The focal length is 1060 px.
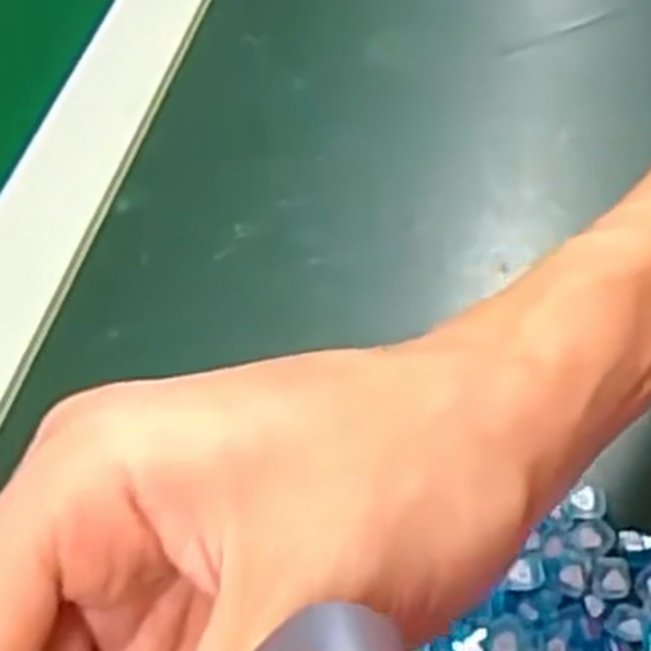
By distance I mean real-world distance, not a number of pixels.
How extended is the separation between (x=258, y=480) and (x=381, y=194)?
0.246m

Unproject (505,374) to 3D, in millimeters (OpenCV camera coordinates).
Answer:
(33, 9, 197)

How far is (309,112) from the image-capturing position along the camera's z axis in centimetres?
43.7

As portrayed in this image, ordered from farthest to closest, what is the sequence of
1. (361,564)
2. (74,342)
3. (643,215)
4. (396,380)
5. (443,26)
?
(443,26), (74,342), (643,215), (396,380), (361,564)

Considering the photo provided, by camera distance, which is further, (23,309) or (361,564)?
(23,309)

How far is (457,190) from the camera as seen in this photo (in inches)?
15.91

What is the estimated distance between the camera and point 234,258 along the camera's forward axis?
390 millimetres

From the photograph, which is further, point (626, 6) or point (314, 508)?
point (626, 6)

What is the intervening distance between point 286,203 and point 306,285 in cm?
4.0

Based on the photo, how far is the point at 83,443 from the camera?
177 mm

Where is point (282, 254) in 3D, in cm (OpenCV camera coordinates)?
(-1.5, -2.6, 39.0)

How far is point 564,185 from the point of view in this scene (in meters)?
0.402

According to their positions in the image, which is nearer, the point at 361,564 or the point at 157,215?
the point at 361,564

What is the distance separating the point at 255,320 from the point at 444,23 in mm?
187

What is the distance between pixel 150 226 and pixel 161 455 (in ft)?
0.770

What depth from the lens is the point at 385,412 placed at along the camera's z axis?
0.598 feet

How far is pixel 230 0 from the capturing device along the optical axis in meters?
0.485

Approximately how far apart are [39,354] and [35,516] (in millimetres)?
203

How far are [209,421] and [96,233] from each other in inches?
9.36

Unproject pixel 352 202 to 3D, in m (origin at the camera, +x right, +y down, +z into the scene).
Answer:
(0.010, -0.047, 0.404)

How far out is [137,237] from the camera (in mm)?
399

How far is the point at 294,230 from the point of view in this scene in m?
0.396

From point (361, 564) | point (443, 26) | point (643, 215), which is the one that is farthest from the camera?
point (443, 26)
